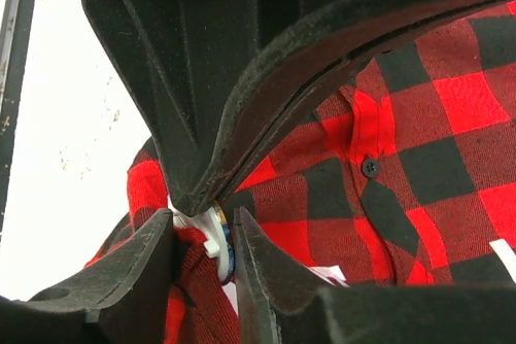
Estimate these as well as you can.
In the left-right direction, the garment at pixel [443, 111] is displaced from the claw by 15.2 cm to the right.
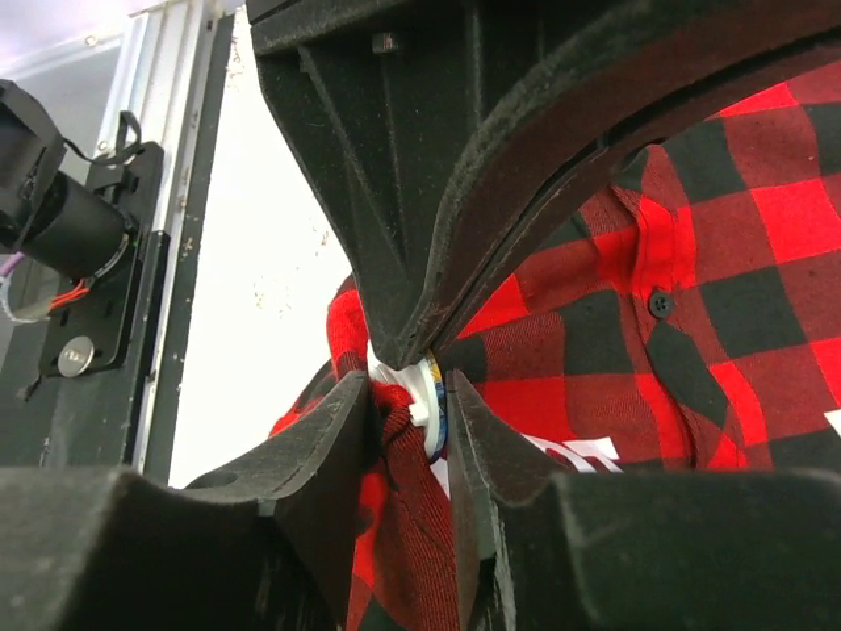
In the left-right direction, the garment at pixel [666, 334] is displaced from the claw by 11.9 cm to the right.
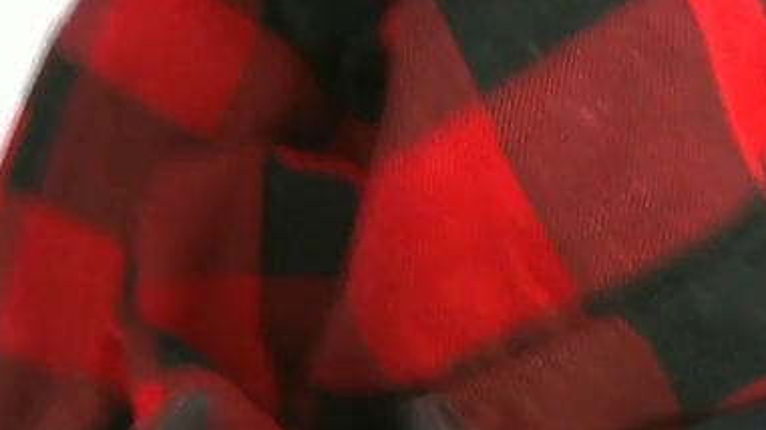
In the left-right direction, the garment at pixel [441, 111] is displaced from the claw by 2.4 cm to the right.
